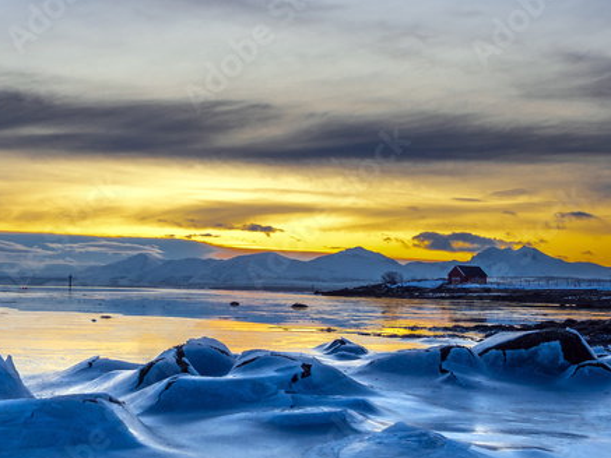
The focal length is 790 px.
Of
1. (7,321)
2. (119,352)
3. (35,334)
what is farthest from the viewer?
(7,321)

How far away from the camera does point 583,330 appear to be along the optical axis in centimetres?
2421

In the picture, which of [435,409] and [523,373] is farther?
[523,373]

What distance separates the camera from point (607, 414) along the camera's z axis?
9.43 metres

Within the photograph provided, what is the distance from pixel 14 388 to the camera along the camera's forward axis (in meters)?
8.08

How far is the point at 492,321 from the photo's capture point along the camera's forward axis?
98.4ft

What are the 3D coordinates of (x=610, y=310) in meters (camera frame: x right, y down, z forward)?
(13.42, 3.62, 38.93)

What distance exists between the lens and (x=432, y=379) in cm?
1131

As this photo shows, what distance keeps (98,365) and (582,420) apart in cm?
598

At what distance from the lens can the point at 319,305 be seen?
42.7 metres

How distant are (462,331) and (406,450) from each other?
57.5ft

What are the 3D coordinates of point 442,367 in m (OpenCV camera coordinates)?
(1.83, 1.92, 11.60)

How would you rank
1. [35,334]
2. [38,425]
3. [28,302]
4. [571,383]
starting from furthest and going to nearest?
[28,302] → [35,334] → [571,383] → [38,425]

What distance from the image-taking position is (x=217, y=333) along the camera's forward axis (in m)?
20.7

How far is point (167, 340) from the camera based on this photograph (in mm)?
18043

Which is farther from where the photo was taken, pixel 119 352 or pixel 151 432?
pixel 119 352

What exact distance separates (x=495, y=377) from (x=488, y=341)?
104 centimetres

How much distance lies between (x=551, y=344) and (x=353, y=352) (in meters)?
3.23

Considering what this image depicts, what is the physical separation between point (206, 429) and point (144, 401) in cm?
126

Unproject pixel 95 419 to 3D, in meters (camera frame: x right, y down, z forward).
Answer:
(-1.72, 1.57, 6.39)

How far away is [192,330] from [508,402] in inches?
501

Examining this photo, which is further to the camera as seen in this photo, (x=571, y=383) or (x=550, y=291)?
(x=550, y=291)

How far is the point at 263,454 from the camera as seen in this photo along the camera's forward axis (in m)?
6.62
